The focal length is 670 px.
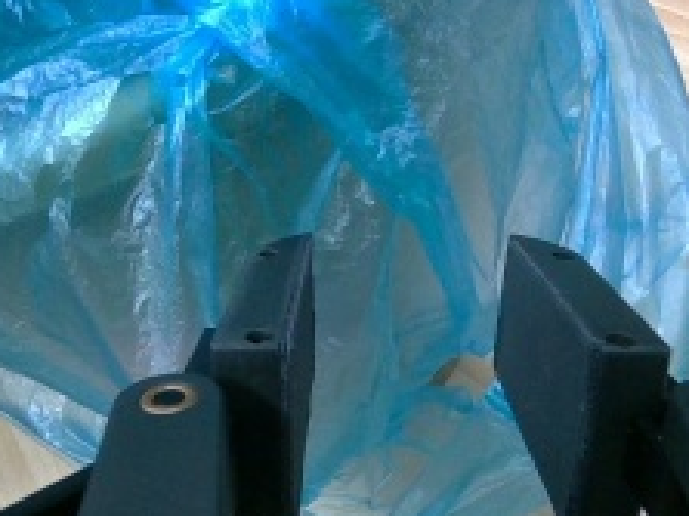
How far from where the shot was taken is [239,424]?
0.246 feet

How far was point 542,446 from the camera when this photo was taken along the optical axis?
0.285 ft

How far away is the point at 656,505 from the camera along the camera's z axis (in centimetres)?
7.2

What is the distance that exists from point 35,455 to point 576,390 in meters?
0.283

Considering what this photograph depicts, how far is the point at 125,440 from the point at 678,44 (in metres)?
0.374

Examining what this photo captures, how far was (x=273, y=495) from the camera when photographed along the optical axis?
7.8 centimetres

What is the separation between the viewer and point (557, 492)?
0.081 m

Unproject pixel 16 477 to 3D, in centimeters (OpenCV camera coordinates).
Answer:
(-14.3, 9.6, 29.1)

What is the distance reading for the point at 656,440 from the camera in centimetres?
7.2

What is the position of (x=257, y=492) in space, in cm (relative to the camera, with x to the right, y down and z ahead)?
(-1.0, 2.7, 7.8)

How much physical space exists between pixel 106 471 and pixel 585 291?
2.38 inches

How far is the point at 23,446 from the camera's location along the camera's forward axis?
0.987ft

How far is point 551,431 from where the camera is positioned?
0.275ft

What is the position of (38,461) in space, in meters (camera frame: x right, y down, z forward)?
(-0.135, 0.090, 0.294)

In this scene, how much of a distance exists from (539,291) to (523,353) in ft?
0.033

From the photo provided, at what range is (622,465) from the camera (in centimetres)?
7.6
